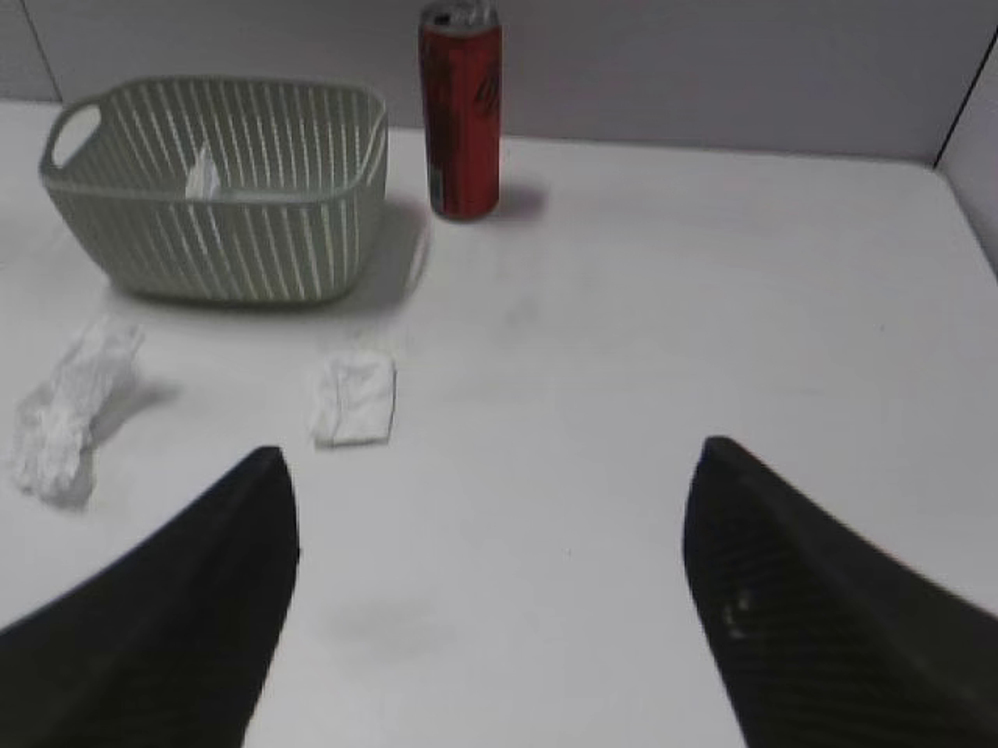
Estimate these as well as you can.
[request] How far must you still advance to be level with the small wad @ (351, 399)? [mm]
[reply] 307mm in the pointing direction.
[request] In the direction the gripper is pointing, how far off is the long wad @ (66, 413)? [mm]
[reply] Estimated 283mm.
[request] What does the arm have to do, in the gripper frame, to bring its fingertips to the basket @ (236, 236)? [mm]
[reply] Go 150mm left, 59mm down and 355mm forward.
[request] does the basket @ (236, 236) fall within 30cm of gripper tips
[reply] no
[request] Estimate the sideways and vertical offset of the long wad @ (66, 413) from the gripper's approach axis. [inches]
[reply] You'd move 9.2in left and 5.5in down.
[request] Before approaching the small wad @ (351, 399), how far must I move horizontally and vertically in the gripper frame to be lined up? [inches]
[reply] Move the gripper 3.2in left and 5.8in down.
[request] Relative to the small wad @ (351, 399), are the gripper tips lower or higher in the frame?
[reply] In the frame, the gripper tips appear lower than the small wad @ (351, 399).
